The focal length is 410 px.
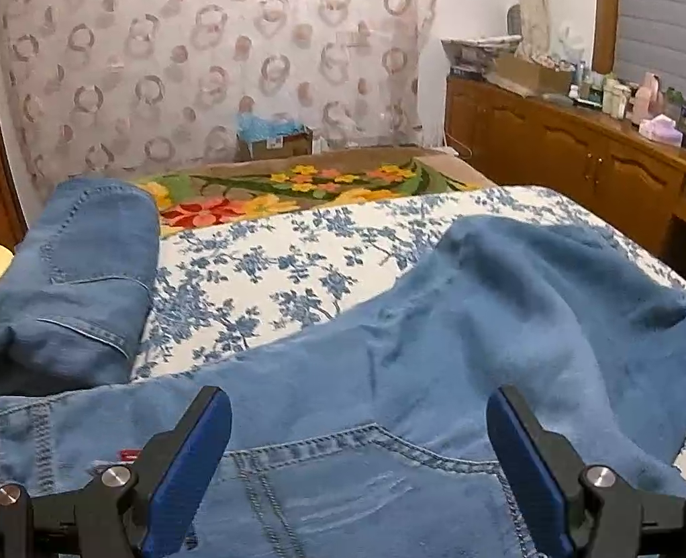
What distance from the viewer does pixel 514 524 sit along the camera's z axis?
0.161m

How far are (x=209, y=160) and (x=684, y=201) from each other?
2148 mm

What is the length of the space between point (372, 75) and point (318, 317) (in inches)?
82.26

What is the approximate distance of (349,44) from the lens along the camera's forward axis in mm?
1953

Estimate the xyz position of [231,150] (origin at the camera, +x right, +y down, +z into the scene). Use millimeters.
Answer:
(-589, -681, 2068)

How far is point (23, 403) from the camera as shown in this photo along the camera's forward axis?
17.4cm

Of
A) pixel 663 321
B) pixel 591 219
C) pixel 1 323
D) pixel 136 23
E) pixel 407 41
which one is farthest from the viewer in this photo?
pixel 407 41

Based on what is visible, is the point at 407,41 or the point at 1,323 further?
the point at 407,41

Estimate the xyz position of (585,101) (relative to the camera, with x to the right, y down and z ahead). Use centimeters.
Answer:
(112.1, -83.8, 156.7)

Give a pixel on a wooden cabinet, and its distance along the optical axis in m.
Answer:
[637,173], 1.185 m

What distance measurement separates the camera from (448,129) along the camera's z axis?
235.4 cm

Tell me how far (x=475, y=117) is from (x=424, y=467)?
2227 mm

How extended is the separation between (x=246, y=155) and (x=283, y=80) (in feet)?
1.509

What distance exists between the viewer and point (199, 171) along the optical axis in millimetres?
1391

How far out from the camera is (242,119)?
2.010 m

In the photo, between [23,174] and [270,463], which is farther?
[23,174]

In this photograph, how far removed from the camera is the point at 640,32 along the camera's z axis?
4.347 feet

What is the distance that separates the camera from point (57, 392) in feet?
0.752
